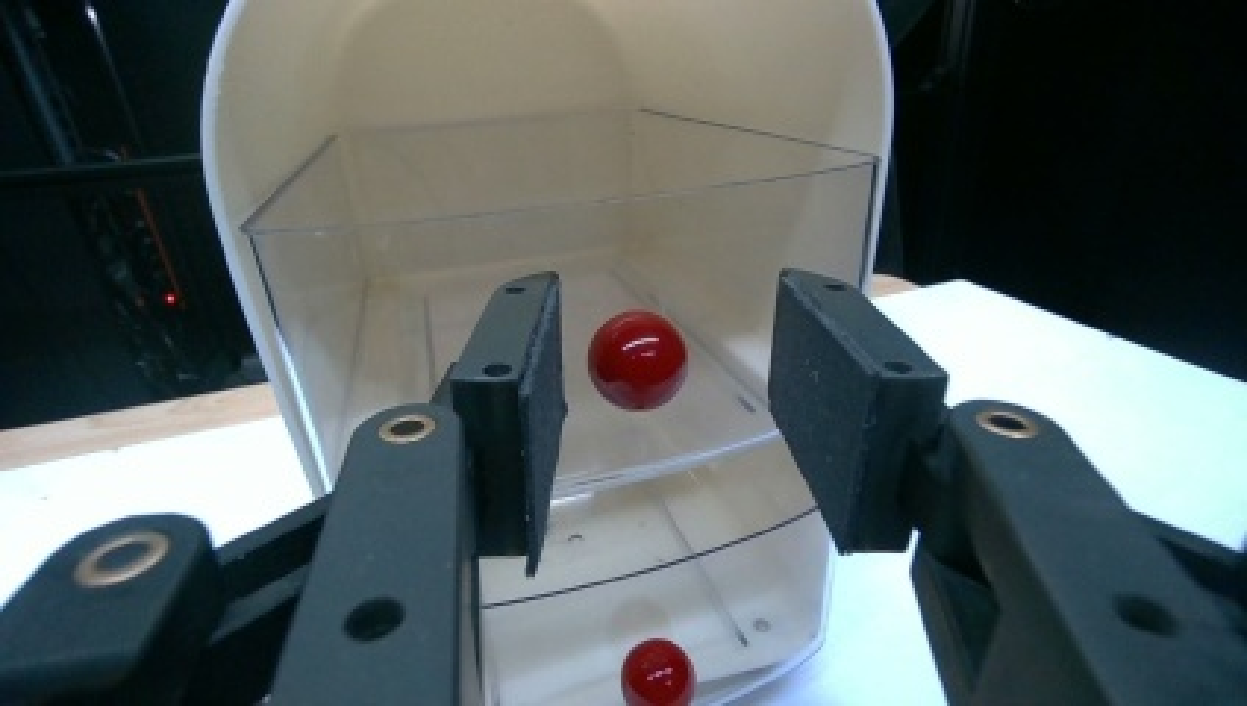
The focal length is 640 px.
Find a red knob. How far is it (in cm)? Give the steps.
Location: (636, 360)
Endpoints: (638, 310), (638, 410)
Apparent size = 410 - 310 = 100 px
True size: about 1.6 cm
Depth = focal length * true size / apparent size = 640 * 1.6 / 100 = 10.2 cm
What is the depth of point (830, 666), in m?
0.211
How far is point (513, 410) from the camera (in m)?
0.073
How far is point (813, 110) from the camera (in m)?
0.154
